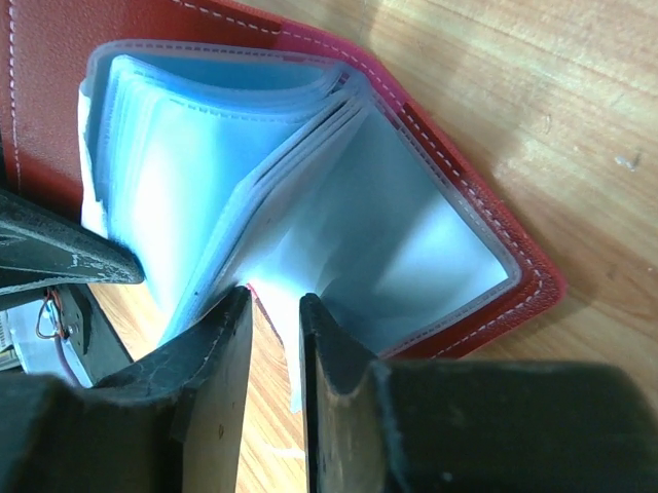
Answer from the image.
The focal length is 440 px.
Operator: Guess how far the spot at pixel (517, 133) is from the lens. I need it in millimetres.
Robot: I'd estimate 99 mm.
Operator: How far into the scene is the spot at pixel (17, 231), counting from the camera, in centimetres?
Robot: 11.7 cm.
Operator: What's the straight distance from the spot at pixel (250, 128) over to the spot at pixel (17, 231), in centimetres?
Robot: Around 7.7 cm.
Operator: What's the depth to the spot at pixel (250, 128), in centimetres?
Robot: Depth: 9.6 cm.
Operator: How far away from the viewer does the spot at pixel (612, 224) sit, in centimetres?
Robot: Approximately 9.1 cm.
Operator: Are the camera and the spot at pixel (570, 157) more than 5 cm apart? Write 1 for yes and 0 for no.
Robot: 1
